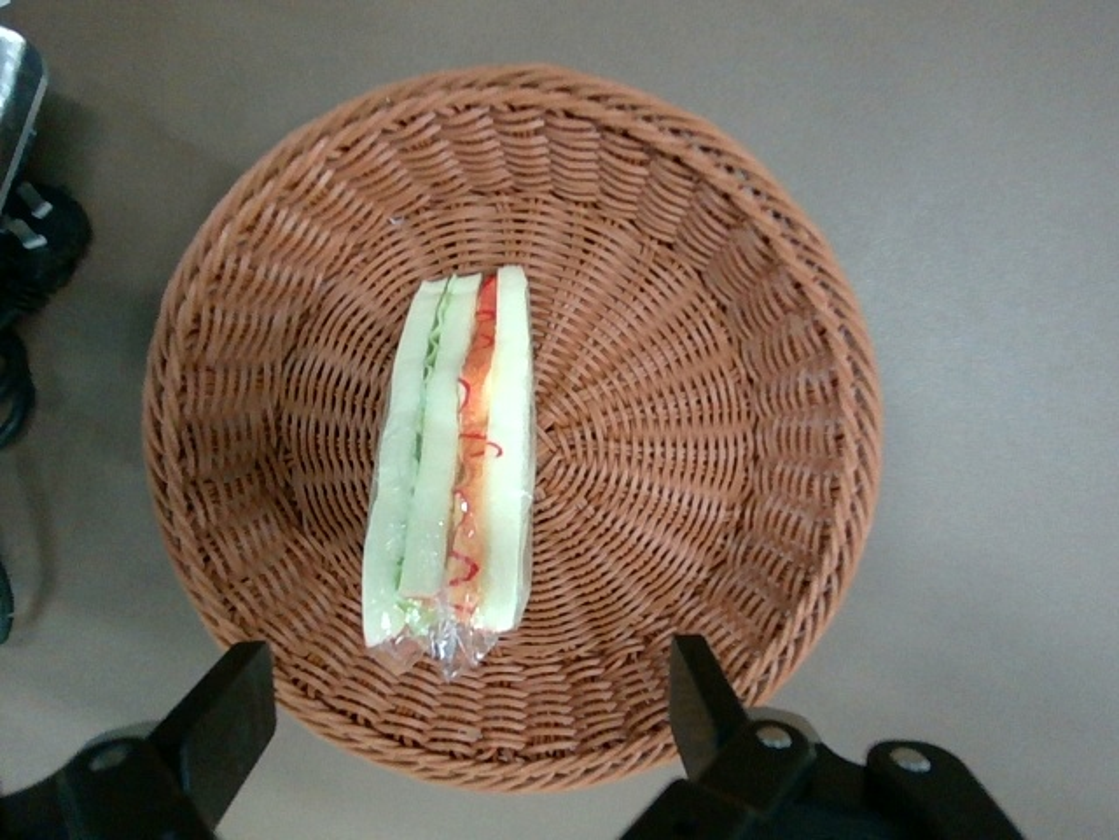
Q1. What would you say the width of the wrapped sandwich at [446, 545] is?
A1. Approximately 53 mm.

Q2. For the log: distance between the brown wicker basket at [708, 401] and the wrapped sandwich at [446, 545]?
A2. That's roughly 144 mm.

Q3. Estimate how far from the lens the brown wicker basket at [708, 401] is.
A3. 301 mm from the camera.

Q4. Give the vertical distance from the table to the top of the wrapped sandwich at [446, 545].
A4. Its top is 132 mm up.

